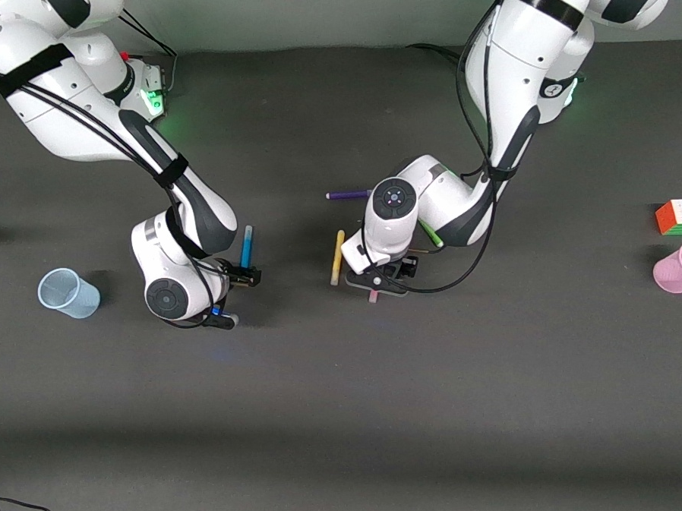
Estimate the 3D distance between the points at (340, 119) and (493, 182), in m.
0.589
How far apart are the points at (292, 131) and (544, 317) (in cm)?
72.8
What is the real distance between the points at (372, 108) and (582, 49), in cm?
47.0
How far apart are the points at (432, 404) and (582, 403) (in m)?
0.296
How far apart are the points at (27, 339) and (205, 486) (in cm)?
51.2
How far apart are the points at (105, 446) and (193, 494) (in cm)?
20.6
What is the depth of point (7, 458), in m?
0.999
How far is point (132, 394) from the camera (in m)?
1.031
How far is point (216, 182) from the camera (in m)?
1.207
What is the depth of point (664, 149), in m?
1.184
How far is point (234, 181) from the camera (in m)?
1.210
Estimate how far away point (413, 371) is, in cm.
103.1
